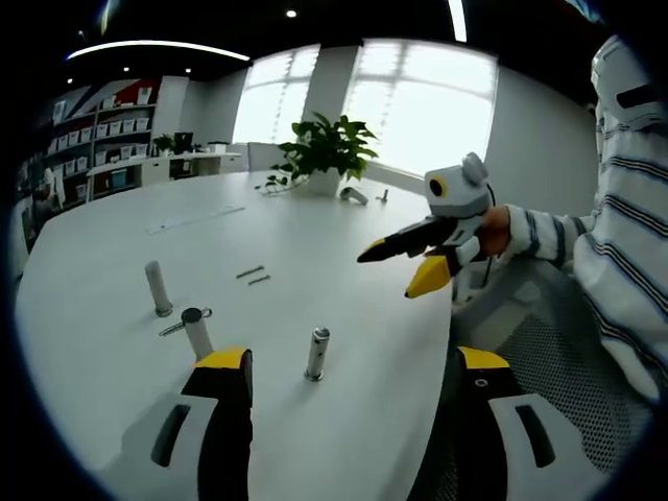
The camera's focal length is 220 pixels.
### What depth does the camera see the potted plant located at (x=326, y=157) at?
About 0.816 m from the camera.

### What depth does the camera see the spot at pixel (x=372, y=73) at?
About 2.065 m from the camera.

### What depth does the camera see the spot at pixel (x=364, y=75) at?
About 2.114 m from the camera.

